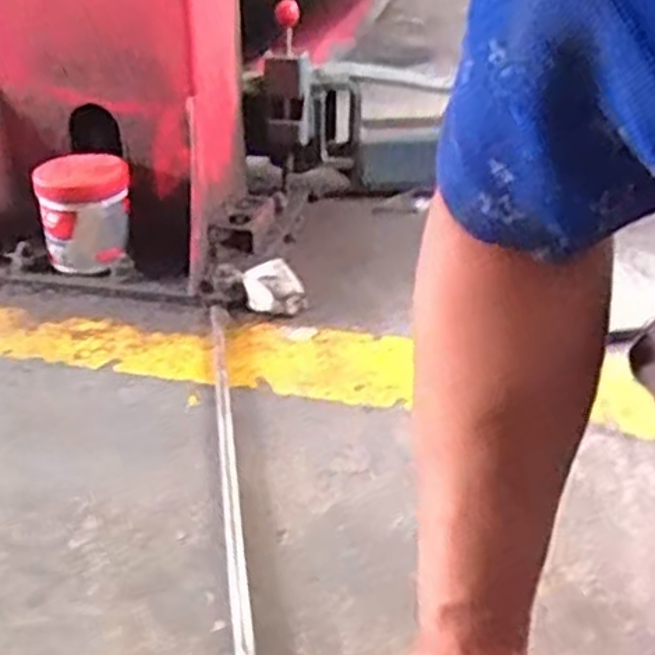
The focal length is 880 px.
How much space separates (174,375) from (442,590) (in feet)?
1.740

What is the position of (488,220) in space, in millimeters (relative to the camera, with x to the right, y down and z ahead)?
(60, -40, 341)

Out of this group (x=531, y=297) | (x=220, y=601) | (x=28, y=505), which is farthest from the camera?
(x=28, y=505)

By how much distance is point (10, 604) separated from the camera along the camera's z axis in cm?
62.3

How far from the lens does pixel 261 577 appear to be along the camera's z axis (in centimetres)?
65.0

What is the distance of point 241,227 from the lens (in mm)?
1105

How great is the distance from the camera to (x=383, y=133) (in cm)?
126.8

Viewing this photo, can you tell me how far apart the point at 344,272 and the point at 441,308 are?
0.678 meters

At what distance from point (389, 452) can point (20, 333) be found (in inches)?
16.96

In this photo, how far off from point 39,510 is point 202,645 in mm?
194

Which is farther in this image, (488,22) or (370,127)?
(370,127)

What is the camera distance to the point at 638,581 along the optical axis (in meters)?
0.665

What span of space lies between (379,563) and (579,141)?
1.524 feet

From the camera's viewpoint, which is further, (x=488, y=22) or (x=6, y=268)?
(x=6, y=268)

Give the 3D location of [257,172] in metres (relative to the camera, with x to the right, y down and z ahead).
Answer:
(-0.107, -0.234, 1.320)

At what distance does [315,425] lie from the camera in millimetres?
820

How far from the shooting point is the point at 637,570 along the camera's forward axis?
2.214 feet

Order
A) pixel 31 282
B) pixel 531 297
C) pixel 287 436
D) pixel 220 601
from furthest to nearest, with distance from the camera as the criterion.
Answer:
pixel 31 282, pixel 287 436, pixel 220 601, pixel 531 297

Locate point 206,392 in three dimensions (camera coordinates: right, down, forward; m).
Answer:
(-0.119, 0.064, 0.864)

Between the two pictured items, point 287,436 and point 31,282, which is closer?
point 287,436

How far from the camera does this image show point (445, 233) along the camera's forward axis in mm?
415

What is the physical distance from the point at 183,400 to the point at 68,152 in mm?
412

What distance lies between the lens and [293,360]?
915 millimetres
